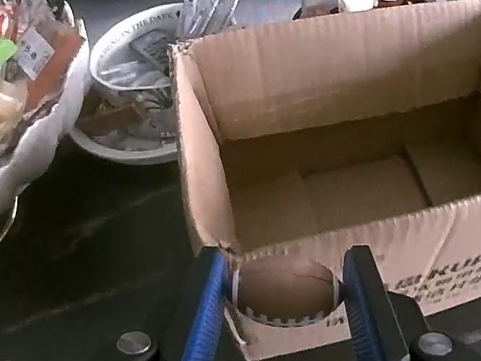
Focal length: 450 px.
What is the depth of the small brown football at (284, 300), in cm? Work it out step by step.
Actual size ~ 1.9 cm
Opposite edges: (284, 256), (284, 328)
Apparent size = 328 - 256 = 72 px
Depth = focal length * actual size / apparent size = 450 * 1.9 / 72 = 11.9 cm
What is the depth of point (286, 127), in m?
0.293
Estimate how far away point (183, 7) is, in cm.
44.4
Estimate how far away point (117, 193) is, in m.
0.375
